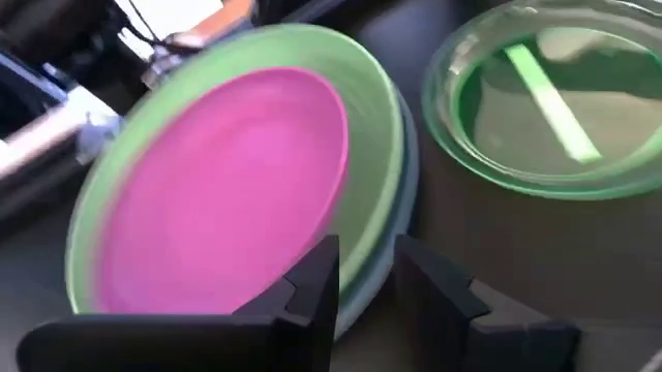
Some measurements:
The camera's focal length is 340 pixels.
I need to center on the green small plate seen at 370,155. Shift left or right?

right

Give the straight-line distance between the purple plate seen at 229,186 and the tool tip. Write numbers in words.

sixteen centimetres

What forward distance along the gripper's pointing direction separates the fingertips from the green small plate seen at 370,155? Write numbers in words.

ten centimetres

